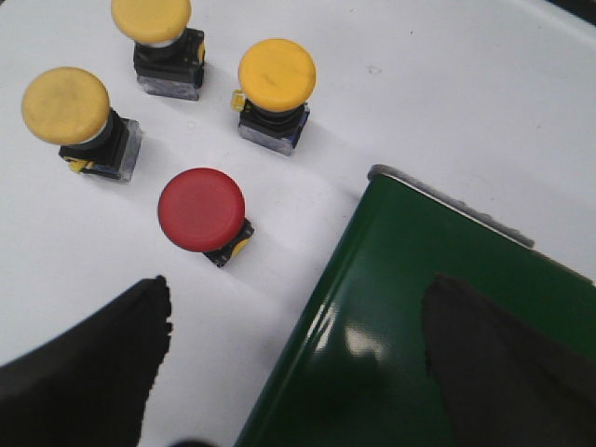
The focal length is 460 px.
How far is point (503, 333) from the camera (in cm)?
9.0
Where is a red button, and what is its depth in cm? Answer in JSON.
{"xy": [201, 200], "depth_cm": 20.3}
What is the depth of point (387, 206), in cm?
21.6
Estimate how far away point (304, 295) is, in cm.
27.1
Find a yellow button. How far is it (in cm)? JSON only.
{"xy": [276, 70], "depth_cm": 22.1}
